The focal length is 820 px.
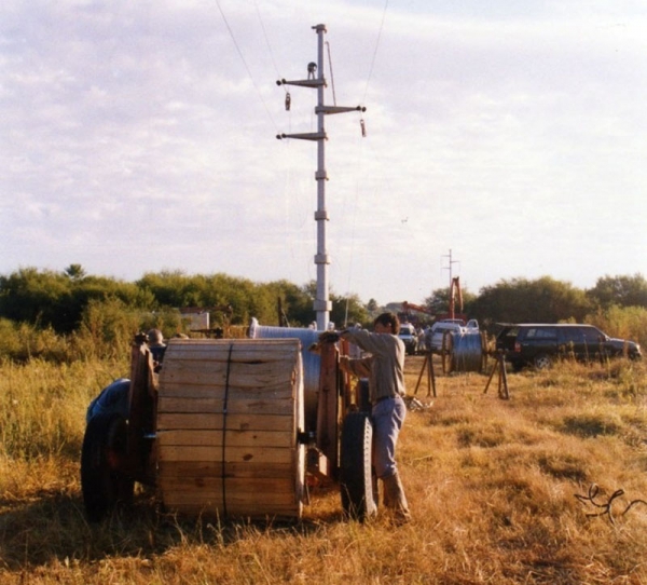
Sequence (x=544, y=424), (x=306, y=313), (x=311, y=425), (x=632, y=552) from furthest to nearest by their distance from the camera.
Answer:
(x=306, y=313)
(x=544, y=424)
(x=311, y=425)
(x=632, y=552)

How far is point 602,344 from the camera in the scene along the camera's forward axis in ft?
87.5

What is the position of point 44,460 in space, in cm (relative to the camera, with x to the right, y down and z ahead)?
(-312, 188, 923)

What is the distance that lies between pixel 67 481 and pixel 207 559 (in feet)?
10.6

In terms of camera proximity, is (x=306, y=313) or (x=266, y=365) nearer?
(x=266, y=365)

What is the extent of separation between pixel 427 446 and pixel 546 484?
2835mm

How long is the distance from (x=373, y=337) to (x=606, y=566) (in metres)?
2.62

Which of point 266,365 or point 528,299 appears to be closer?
point 266,365

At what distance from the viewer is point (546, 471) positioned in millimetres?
9289

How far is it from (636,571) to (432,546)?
4.82ft

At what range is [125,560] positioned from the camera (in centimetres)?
610

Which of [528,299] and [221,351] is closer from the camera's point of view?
[221,351]

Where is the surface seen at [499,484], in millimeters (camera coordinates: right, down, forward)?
(1844, 2001, 8617)

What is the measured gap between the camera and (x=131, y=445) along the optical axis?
24.0ft

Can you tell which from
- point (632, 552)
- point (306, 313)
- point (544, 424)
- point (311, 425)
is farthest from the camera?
point (306, 313)

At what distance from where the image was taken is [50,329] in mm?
26656

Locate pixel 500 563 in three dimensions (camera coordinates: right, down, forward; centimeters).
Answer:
(132, 201, 611)

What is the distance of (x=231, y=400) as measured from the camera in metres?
6.61

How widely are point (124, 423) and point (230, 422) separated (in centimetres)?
136

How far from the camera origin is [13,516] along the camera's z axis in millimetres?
7305

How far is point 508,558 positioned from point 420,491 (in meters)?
1.96

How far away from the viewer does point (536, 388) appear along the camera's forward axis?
19.4 m

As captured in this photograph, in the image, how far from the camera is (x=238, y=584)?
5586mm
